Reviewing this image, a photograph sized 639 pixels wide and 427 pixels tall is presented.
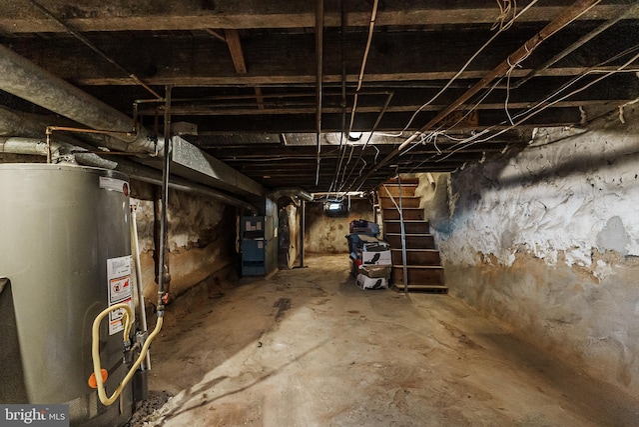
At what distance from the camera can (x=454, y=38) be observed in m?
1.27

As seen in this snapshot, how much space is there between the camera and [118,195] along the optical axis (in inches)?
51.5

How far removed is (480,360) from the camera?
6.82ft

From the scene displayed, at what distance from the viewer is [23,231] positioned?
107 centimetres

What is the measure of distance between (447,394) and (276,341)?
1423mm

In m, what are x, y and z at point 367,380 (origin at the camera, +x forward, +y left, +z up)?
(1.80, -0.33, -1.14)

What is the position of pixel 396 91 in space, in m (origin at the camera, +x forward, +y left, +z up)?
(1.69, -0.50, 0.78)

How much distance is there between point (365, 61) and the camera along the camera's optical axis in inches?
47.7

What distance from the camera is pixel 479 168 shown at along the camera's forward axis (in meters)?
3.23

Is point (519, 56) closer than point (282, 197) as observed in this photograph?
Yes

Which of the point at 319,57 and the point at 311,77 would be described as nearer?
the point at 319,57

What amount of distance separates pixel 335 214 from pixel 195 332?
801 centimetres

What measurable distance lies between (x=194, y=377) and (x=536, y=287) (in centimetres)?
290

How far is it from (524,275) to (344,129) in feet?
7.22

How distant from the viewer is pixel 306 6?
974 mm

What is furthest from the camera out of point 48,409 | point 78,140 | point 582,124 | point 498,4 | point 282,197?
point 282,197

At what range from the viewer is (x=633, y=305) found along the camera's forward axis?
62.5 inches

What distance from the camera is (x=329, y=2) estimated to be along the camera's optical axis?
3.28 feet

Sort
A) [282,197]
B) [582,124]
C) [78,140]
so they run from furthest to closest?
[282,197], [582,124], [78,140]

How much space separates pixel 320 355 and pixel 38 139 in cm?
228

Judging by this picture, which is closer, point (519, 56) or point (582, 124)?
point (519, 56)

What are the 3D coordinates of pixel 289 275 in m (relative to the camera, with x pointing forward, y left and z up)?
(5.39, 0.62, -1.27)

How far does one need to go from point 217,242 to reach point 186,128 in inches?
122
